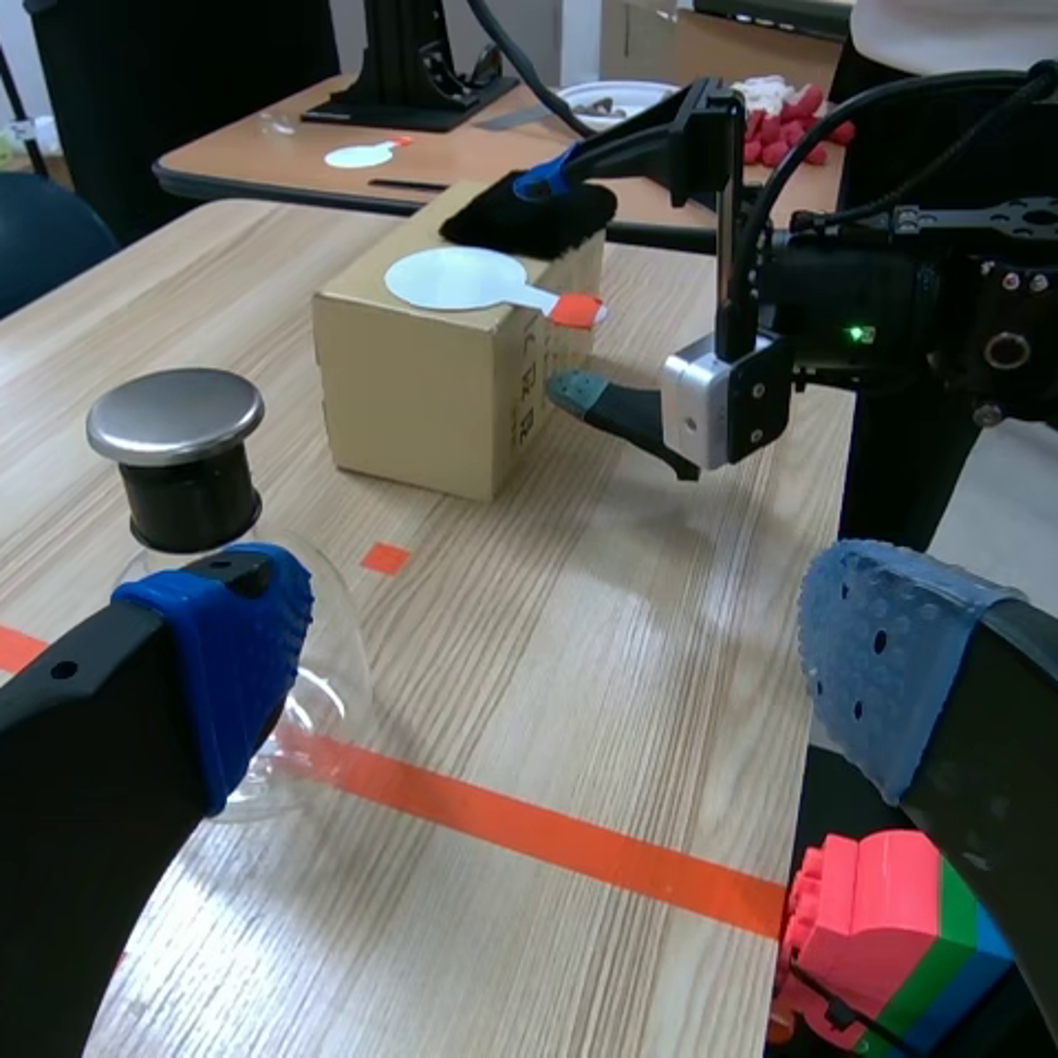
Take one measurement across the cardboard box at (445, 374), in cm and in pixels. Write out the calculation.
Physical size ≈ 13.3 cm
Edges: (359, 258), (512, 465)
Size in pixels = √((512 - 359)² + (465 - 258)²) = 257 px
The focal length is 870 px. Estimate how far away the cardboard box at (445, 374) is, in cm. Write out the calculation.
Depth = focal length × physical size / size in pixels = 870 × 13.3 / 257 = 45.0 cm
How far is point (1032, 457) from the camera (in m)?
1.83
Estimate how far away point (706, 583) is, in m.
0.41
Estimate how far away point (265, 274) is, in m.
0.69
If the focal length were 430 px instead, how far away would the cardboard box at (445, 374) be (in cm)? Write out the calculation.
Depth = focal length × physical size / size in pixels = 430 × 13.3 / 257 = 22.3 cm
